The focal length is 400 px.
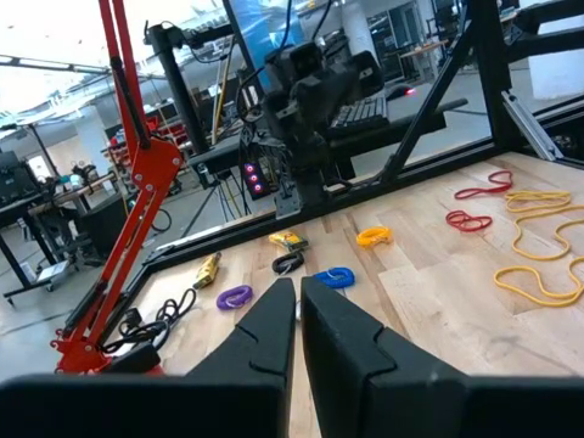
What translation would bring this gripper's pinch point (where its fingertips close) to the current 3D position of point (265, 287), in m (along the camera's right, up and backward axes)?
(-0.040, -0.078, -0.453)

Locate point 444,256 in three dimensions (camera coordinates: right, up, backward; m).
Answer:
(0.180, -0.044, -0.482)

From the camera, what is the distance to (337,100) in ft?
1.834

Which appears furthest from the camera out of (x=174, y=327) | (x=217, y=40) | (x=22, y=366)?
(x=22, y=366)

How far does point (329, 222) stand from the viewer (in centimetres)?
72.3

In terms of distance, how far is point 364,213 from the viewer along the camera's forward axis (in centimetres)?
70.2

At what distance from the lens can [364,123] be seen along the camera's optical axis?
1.068 metres

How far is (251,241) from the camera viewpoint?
2.504 feet

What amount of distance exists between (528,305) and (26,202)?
4781mm

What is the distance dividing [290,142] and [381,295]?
1.147ft

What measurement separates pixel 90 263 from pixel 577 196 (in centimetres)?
486.4

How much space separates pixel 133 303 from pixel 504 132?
0.724 m

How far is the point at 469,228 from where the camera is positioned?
0.526 meters

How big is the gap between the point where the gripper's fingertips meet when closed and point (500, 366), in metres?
0.268

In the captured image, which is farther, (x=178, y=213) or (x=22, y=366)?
(x=178, y=213)

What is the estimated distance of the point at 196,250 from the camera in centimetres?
78.6

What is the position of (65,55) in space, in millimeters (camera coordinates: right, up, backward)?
(-2915, 2106, -4834)

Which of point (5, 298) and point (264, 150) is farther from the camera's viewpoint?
point (5, 298)

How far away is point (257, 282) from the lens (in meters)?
0.585

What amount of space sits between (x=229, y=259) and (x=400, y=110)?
744 mm

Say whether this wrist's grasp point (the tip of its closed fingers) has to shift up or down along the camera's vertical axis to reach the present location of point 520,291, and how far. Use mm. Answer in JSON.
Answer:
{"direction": "down", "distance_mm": 47}

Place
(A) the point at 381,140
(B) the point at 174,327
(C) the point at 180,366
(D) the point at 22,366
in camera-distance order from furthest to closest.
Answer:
(D) the point at 22,366 > (A) the point at 381,140 > (B) the point at 174,327 > (C) the point at 180,366

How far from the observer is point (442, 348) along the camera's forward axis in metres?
0.344

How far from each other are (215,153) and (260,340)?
116.2cm

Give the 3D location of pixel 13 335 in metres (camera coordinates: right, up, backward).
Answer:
(-2.480, -1.037, -3.296)

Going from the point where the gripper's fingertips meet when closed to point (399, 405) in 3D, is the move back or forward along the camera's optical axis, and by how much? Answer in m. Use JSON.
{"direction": "back", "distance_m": 0.059}

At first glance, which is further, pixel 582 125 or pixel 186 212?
pixel 186 212
